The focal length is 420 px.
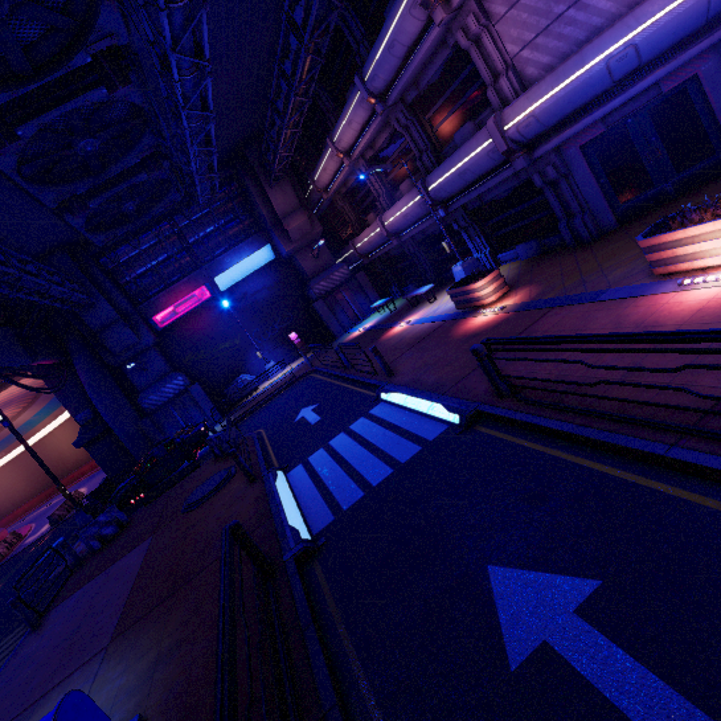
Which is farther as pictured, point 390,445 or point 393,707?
point 390,445

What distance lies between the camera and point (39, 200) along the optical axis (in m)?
15.0

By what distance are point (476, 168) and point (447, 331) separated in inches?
220

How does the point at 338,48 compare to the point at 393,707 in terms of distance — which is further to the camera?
the point at 338,48

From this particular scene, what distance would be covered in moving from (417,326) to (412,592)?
12.7 m

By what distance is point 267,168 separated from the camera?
23.5 metres

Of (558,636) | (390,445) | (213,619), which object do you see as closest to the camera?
(558,636)

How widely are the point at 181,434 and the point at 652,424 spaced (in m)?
18.5

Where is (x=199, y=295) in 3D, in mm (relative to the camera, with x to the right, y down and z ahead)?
(-11013, -4408, 28113)

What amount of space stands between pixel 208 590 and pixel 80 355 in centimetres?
2314

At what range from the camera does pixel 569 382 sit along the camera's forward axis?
584cm

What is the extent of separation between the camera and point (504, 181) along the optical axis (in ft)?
49.7

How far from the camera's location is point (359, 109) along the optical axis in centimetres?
1746

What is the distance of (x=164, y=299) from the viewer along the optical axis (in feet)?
88.5

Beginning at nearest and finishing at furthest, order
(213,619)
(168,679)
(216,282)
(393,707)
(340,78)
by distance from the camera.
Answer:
(393,707) < (168,679) < (213,619) < (340,78) < (216,282)

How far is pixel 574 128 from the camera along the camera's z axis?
11465 millimetres

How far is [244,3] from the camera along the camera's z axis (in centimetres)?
1397

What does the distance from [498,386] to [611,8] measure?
10.1 meters

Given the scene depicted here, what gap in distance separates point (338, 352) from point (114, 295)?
1531 cm

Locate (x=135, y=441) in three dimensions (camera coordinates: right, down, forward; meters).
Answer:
(-13.25, 4.73, 24.22)

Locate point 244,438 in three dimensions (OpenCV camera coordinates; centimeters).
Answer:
(-467, 310, 1664)

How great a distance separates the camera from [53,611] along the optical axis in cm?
1169

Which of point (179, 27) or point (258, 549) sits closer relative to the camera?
point (258, 549)
